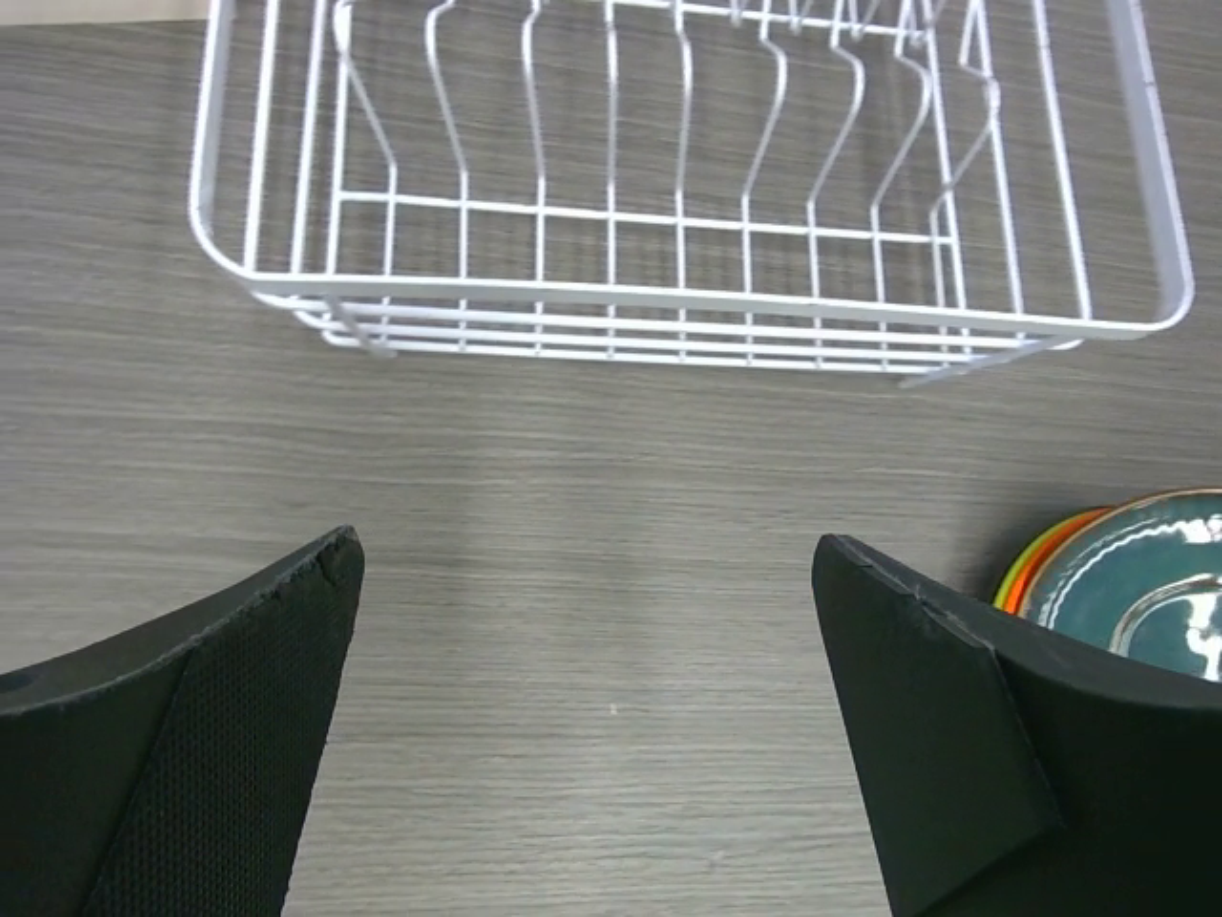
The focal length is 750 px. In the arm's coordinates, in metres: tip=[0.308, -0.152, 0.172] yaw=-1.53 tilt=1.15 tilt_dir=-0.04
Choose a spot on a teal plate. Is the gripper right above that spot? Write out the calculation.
Teal plate: pixel (1131, 587)
Where the gripper would land: (529, 608)
Offset right in the picture ≈ 0.254 m
Offset up in the picture ≈ 0.009 m
Picture right, in the arm's axes = (cos(yaw), sin(yaw)) = (cos(-1.53), sin(-1.53)) = (0.041, -0.999)
Picture up, in the arm's axes = (-sin(yaw), cos(yaw)) = (0.999, 0.041)
Move = offset right × picture right + offset up × picture up = 0.254 × (0.041, -0.999) + 0.009 × (0.999, 0.041) = (0.019, -0.253) m
Goal = tip + move = (0.308, -0.152) + (0.019, -0.253) = (0.327, -0.405) m
Length of the move = √(0.019² + (-0.253)²) = 0.254 m
Lined up (within 0.02 m)? 0.254 ≥ 0.02, so no
